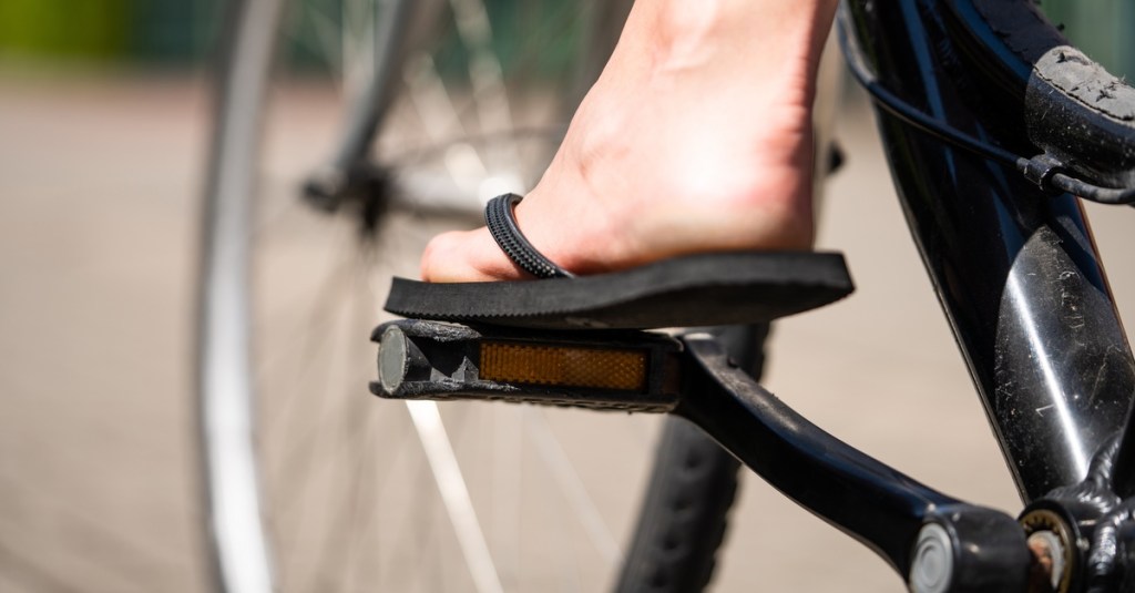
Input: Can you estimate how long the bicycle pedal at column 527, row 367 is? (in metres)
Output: 0.106 m
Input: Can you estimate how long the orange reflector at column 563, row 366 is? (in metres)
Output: 0.058 m
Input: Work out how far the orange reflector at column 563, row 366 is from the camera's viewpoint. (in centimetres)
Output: 70.6 cm
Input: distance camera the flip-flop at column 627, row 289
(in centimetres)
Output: 63.6 cm
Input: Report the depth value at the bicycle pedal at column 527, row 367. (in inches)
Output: 27.8 in
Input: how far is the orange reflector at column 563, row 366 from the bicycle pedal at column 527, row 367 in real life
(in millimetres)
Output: 13 mm
